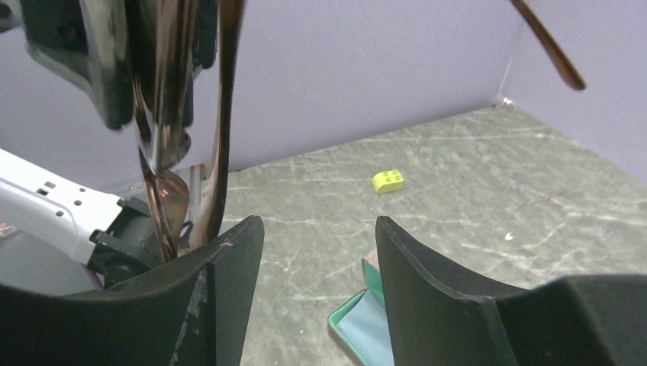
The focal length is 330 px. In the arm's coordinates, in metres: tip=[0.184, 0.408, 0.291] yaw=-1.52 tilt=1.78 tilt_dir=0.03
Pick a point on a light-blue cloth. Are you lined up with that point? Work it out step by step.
Light-blue cloth: at (362, 325)
Where the gripper would land if lowered vertically: below the image
Offset right in the image: about 0.025 m
Offset up in the image: about 0.093 m
Image right, in the arm's axes = (cos(yaw), sin(yaw)) = (cos(-1.52), sin(-1.52)) = (0.051, -0.999)
Image up, in the arm's axes = (-sin(yaw), cos(yaw)) = (0.999, 0.051)
Move = offset right * image right + offset up * image up = 0.025 * (0.051, -0.999) + 0.093 * (0.999, 0.051) = (0.094, -0.020) m
Goal = tip + move = (0.184, 0.408) + (0.094, -0.020) = (0.278, 0.388) m
Length of the move = sqrt(0.094^2 + (-0.020)^2) = 0.096 m
Lined up (within 0.02 m)? 0.096 >= 0.02, so no
